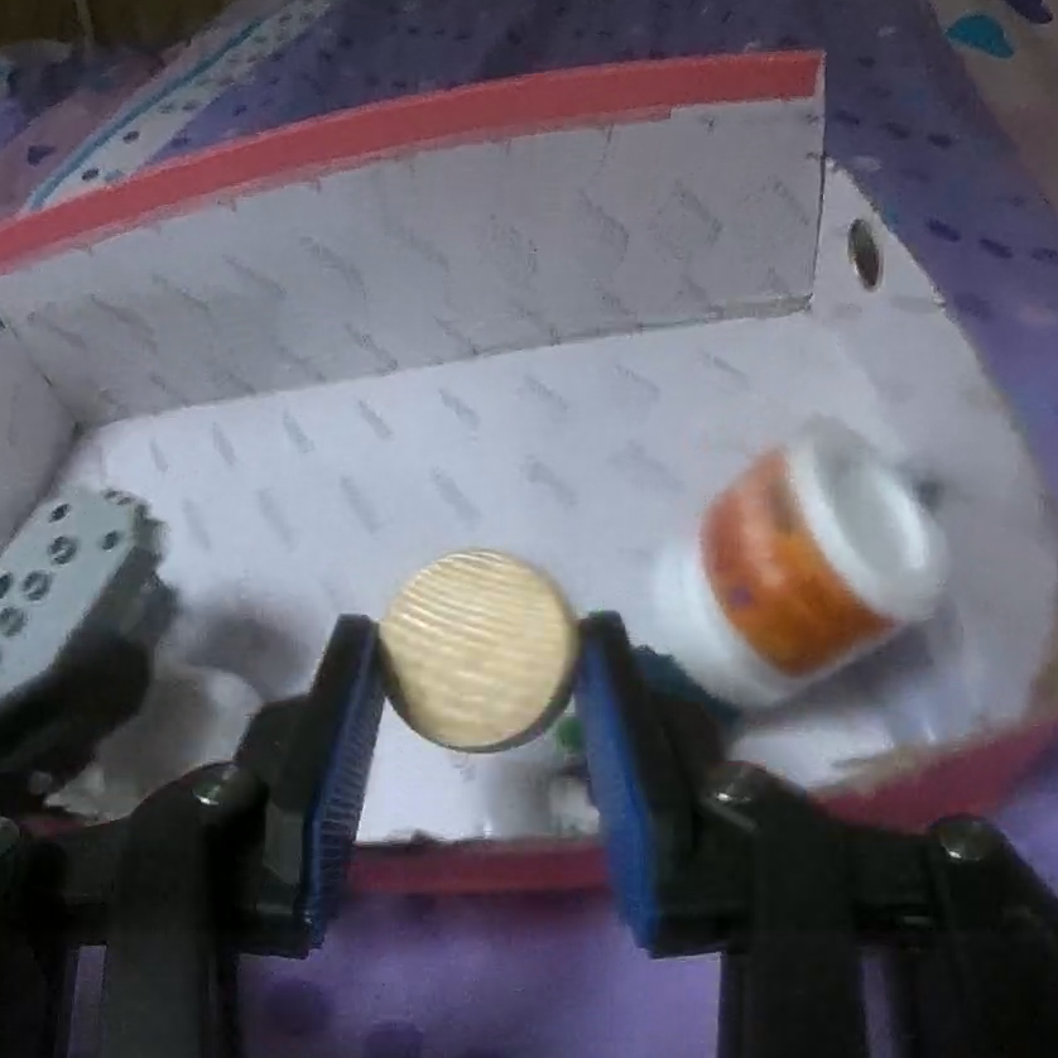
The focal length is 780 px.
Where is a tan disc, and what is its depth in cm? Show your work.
Pixel: (480, 634)
Edges: (389, 668), (574, 631)
Size in the image = √((574 - 389)² + (668 - 631)²) = 189 px
Actual size ≈ 2.8 cm
Depth = focal length · actual size / size in the image = 780 · 2.8 / 189 = 11.6 cm
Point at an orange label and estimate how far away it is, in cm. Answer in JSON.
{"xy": [782, 594], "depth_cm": 11.6}
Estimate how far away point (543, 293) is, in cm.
23.0
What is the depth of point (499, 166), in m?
0.20
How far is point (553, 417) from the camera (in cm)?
22.0
